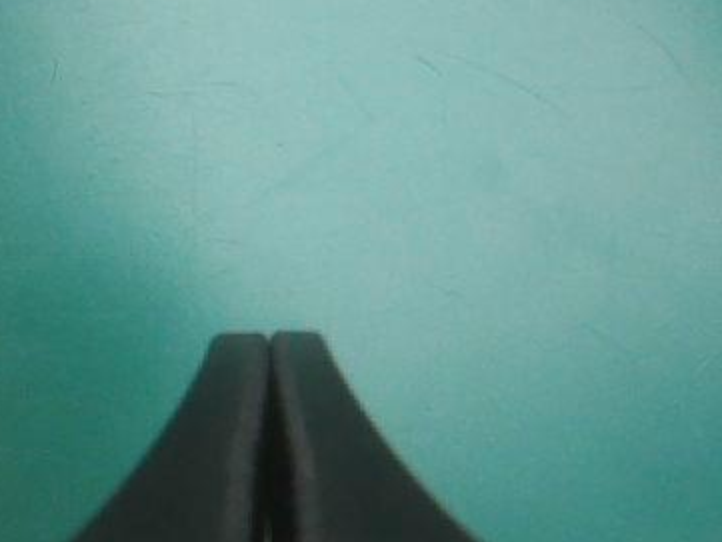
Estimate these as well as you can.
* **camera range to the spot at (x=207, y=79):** 0.286 m
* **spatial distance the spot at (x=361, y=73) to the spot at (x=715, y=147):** 0.115 m
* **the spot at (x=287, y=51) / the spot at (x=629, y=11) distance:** 0.110 m
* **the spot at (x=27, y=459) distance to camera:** 0.277 m
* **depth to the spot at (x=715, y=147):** 0.322 m
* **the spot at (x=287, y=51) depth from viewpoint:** 0.292 m
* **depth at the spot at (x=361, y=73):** 0.297 m
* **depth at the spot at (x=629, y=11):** 0.316 m
